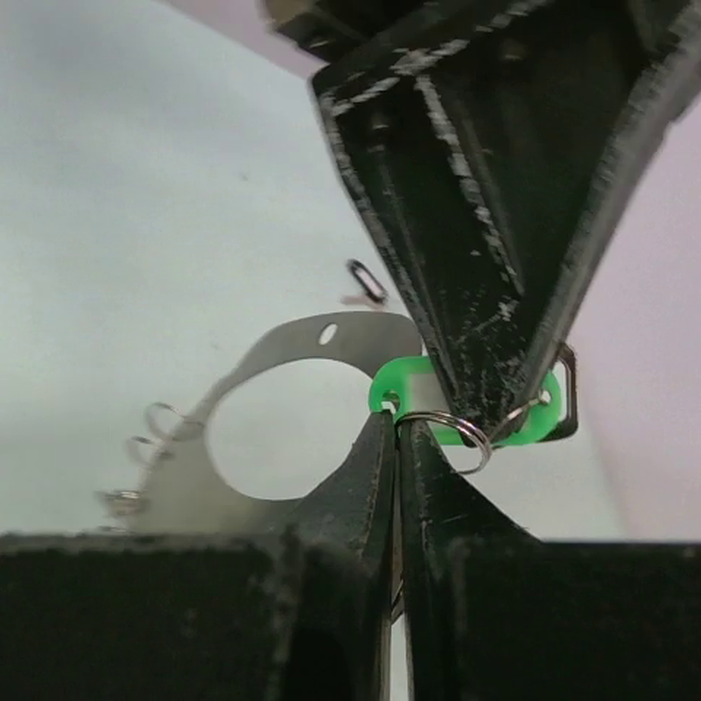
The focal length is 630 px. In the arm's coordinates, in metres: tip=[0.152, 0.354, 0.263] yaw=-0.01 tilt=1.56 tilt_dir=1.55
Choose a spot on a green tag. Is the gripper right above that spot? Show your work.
Green tag: at (405, 380)
Going straight down, the gripper lands at: (56, 633)
Offset right in the image ≈ 0.003 m
Offset up in the image ≈ 0.014 m
Image right, in the arm's axes = (cos(yaw), sin(yaw)) = (cos(-0.01), sin(-0.01)) = (1.000, -0.010)
Image up, in the arm's axes = (-sin(yaw), cos(yaw)) = (0.010, 1.000)
Move = offset right × image right + offset up × image up = 0.003 × (1.000, -0.010) + 0.014 × (0.010, 1.000) = (0.003, 0.014) m
Goal = tip + move = (0.152, 0.354) + (0.003, 0.014) = (0.155, 0.368) m
Length of the move = √(0.003² + 0.014²) = 0.014 m
Lined up (within 0.02 m)? 0.014 < 0.02, so yes
